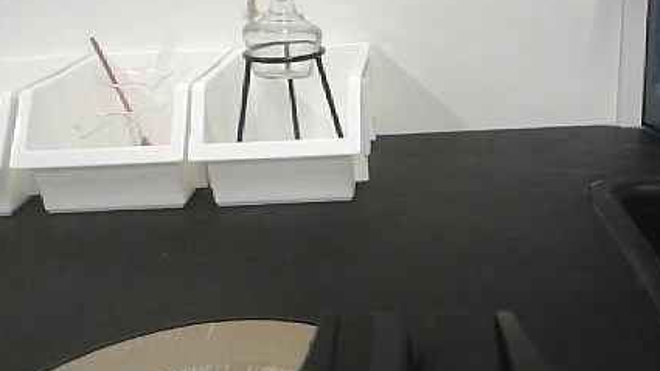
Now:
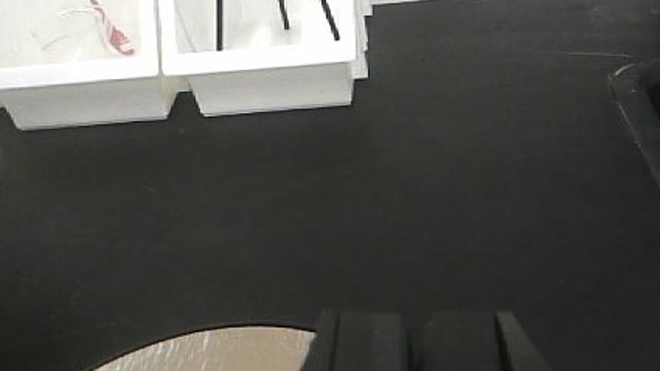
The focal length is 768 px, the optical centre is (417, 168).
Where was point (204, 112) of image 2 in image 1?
[218, 202]
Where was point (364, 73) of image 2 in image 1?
[365, 177]
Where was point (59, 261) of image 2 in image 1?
[73, 303]
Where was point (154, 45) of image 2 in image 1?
[182, 136]
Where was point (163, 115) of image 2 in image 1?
[181, 204]
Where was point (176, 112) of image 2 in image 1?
[192, 203]
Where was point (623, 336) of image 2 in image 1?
[593, 364]
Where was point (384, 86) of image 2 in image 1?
[382, 188]
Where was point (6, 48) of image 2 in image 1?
[50, 138]
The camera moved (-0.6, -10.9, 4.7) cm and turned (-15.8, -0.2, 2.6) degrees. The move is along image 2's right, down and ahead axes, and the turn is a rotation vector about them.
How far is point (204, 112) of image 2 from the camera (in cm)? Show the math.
In image 1: (218, 202)
Lens distortion: small
With the camera's turn undone = (218, 202) rotated by (15.8, 0.2, -2.6) degrees = (213, -4)
Disparity in y = -4 − 112 = -116 px
Pixels from centre = -4 − 168 = -172 px
Depth = (focal length × move down − pixels from centre × move ahead) ÷ disparity = (768 × (-10.9) − (-172) × 4.7) ÷ (-116) = (-8371.2 − (-808.4)) ÷ (-116) = -7562.8 ÷ (-116) = 65.2 cm
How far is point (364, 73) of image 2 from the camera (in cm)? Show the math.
In image 1: (365, 177)
Lens distortion: small
With the camera's turn undone = (365, 177) rotated by (15.8, 0.2, -2.6) degrees = (361, -37)
Disparity in y = -37 − 73 = -110 px
Pixels from centre = -37 − 168 = -205 px
Depth = (focal length × move down − pixels from centre × move ahead) ÷ disparity = (768 × (-10.9) − (-205) × 4.7) ÷ (-110) = (-8371.2 − (-963.5)) ÷ (-110) = -7407.7 ÷ (-110) = 67.3 cm
